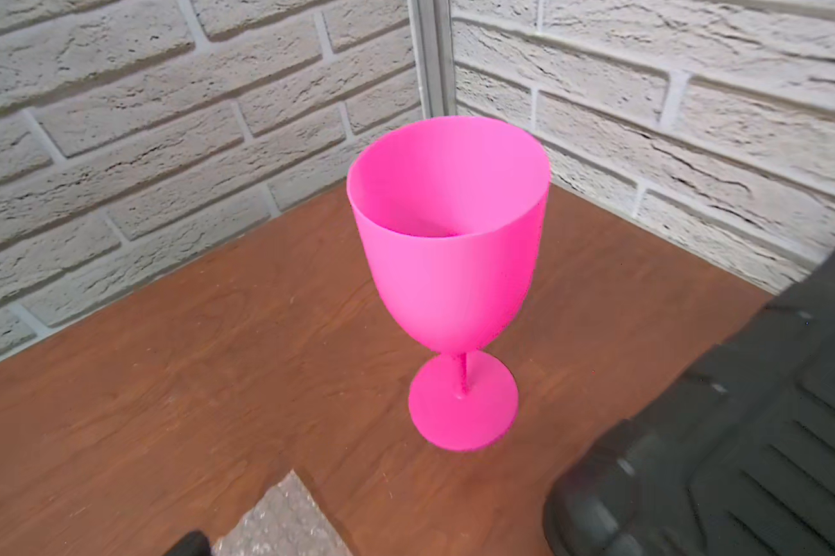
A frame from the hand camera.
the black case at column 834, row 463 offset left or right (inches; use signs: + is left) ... -6
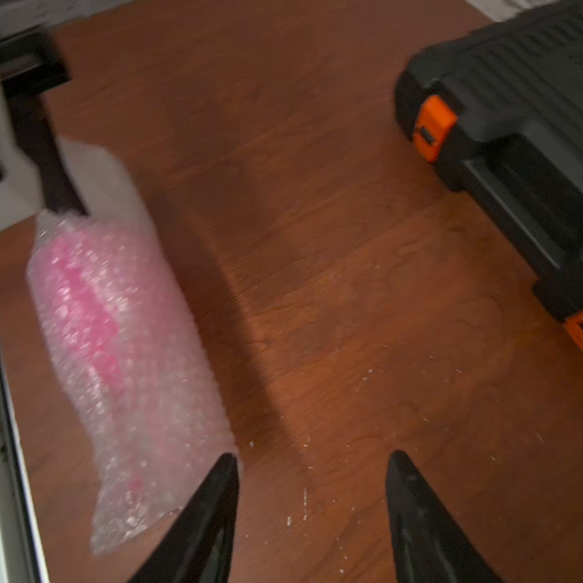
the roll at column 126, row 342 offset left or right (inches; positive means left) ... 4
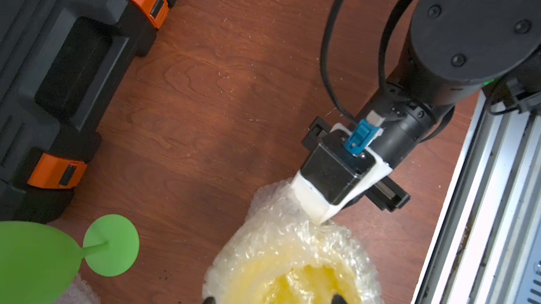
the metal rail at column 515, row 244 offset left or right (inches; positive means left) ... -12
